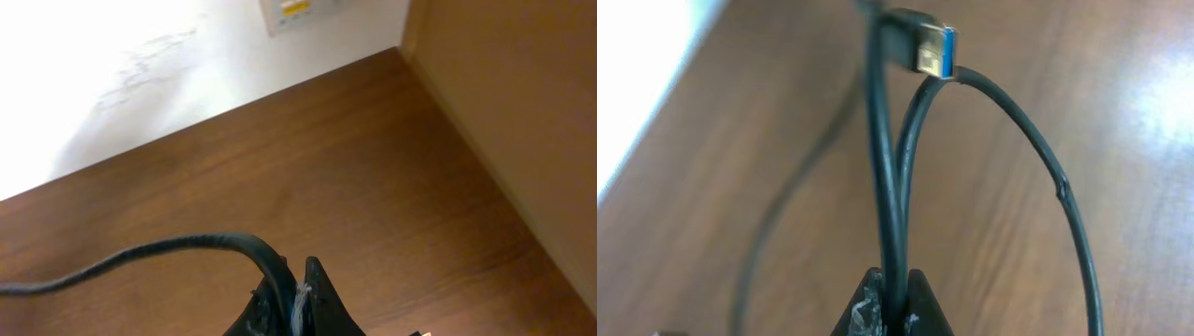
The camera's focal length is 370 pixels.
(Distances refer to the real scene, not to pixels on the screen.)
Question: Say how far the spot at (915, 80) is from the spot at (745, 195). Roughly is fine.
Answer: approximately 21 cm

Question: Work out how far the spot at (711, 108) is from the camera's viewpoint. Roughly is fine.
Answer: approximately 42 cm

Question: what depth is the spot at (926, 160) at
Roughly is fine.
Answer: approximately 36 cm

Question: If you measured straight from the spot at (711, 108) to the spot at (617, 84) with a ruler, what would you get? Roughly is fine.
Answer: approximately 9 cm

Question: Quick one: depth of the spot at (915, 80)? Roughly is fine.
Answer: approximately 39 cm

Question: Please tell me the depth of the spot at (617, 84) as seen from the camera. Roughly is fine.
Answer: approximately 38 cm

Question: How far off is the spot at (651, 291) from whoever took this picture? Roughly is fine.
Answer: approximately 36 cm

